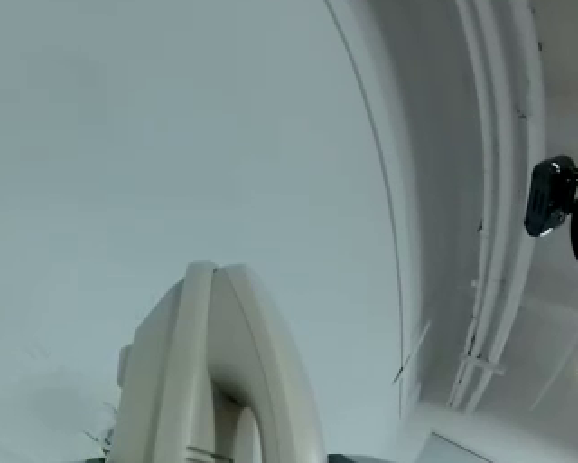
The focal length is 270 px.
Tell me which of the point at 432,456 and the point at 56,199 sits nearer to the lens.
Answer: the point at 56,199
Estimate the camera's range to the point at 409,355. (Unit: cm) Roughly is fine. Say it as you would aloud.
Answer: one hundred eighty-three centimetres
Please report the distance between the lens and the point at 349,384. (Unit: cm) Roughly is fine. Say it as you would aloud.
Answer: one hundred fifteen centimetres
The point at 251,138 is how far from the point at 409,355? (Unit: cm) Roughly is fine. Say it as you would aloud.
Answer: one hundred eighty-six centimetres
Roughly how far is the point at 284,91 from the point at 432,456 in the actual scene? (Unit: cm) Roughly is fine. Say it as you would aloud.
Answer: three hundred eighteen centimetres
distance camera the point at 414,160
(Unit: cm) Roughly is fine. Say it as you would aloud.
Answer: one hundred fifty centimetres
